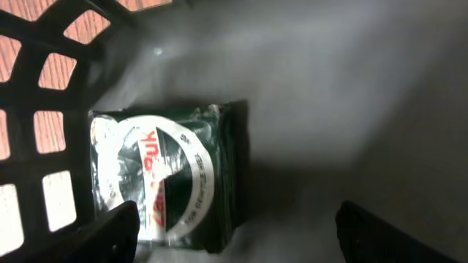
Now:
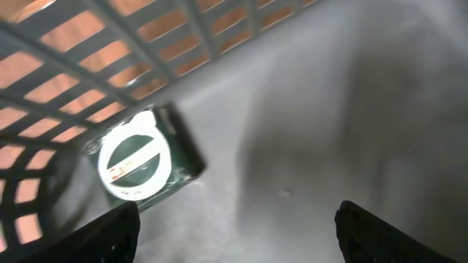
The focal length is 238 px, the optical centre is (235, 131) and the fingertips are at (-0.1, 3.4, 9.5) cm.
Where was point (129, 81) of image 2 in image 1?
out of view
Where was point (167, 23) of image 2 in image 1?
out of view
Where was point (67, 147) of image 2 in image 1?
[130, 24]
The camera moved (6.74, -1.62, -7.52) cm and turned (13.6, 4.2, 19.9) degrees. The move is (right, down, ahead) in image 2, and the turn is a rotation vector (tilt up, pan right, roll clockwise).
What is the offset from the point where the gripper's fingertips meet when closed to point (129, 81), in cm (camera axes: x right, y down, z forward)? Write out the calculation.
Same point in image 1: out of view, so can't triangulate
Depth by eye ~ 16.5 cm
Right of the camera = (x - centre x) * depth / focal length = (129 - 235) * 16.5 / 238 = -7.3 cm
Down from the camera = (y - centre y) * depth / focal length = (81 - 131) * 16.5 / 238 = -3.5 cm
From the fingertips = (right, down, depth) - fingertips = (-7.3, -3.5, 16.5) - (-0.1, 3.4, 9.5) = (-7.2, -6.9, 7.0) cm
If I closed now, would that point be between the fingertips? no
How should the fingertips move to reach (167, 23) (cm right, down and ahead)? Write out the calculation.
Same point in image 1: out of view, so can't triangulate
Depth by eye ~ 13.4 cm
Right of the camera = (x - centre x) * depth / focal length = (167 - 235) * 13.4 / 238 = -3.8 cm
Down from the camera = (y - centre y) * depth / focal length = (23 - 131) * 13.4 / 238 = -6.1 cm
From the fingertips = (right, down, depth) - fingertips = (-3.8, -6.1, 13.4) - (-0.1, 3.4, 9.5) = (-3.7, -9.5, 3.9) cm
If I closed now, would that point be between the fingertips? no
